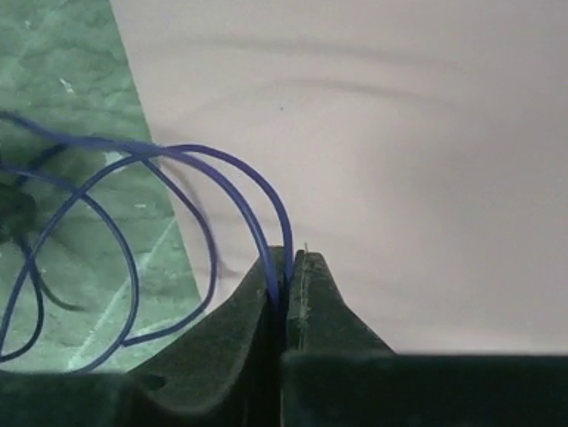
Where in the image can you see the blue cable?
(111,191)

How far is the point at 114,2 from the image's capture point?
0.688 ft

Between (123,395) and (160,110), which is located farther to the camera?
(160,110)

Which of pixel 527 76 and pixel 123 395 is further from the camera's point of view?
pixel 527 76

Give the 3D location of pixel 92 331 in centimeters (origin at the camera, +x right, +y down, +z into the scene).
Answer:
(-6.5, 4.0, 22.3)

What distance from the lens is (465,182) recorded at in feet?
0.670

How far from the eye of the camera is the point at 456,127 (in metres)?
0.203

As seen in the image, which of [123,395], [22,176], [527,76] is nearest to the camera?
[123,395]

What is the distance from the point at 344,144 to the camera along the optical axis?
8.16 inches

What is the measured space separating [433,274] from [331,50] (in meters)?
0.080

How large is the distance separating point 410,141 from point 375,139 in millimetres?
11

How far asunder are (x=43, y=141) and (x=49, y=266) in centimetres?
4.2

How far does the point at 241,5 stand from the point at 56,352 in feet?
0.435

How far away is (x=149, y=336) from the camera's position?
22.1 centimetres

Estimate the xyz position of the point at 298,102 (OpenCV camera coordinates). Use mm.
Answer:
(5, -36, 208)

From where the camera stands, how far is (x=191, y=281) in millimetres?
218

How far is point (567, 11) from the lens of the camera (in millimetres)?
196

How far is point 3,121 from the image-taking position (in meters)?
0.220
